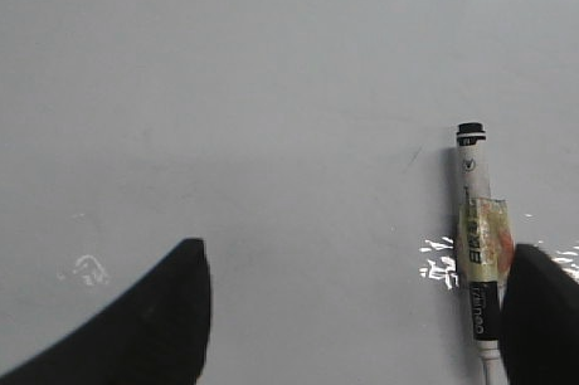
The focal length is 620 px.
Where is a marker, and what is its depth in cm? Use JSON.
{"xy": [476, 245], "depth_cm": 31.1}
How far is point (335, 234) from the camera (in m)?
0.338
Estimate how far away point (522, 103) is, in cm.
35.2
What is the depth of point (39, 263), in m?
0.337
